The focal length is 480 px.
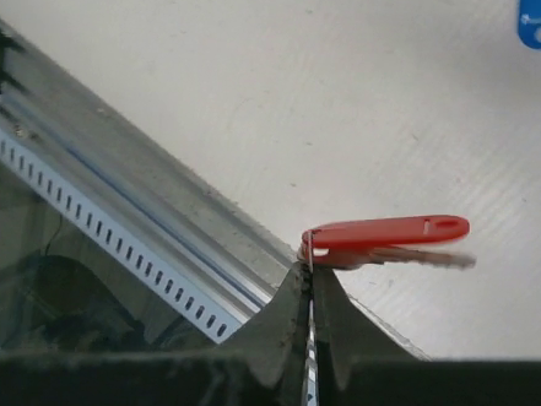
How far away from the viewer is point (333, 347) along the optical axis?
79 millimetres

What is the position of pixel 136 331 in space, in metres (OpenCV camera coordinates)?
(-0.119, 0.116, 0.439)

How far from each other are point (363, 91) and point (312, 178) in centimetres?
6.1

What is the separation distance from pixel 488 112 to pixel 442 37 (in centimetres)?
4.2

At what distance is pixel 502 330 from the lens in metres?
0.26

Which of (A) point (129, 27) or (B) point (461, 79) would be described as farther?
(A) point (129, 27)

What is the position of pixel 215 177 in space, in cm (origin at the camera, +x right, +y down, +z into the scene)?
(-3.5, -1.7, 31.8)

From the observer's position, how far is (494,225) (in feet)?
0.78

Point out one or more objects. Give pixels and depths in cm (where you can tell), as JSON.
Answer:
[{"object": "red key", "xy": [389, 236]}, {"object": "aluminium rail", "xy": [107, 185], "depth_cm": 37.6}]

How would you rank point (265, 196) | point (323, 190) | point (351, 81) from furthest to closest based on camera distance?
1. point (265, 196)
2. point (323, 190)
3. point (351, 81)

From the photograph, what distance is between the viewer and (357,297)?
0.30 meters

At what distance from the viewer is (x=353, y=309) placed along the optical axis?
100mm

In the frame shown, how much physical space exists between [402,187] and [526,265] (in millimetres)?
77

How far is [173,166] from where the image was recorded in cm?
33.5

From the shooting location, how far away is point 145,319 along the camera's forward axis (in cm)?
42.5

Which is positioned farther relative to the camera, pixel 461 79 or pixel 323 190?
pixel 323 190

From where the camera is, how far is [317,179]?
0.922 ft

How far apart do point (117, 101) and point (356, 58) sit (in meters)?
0.17
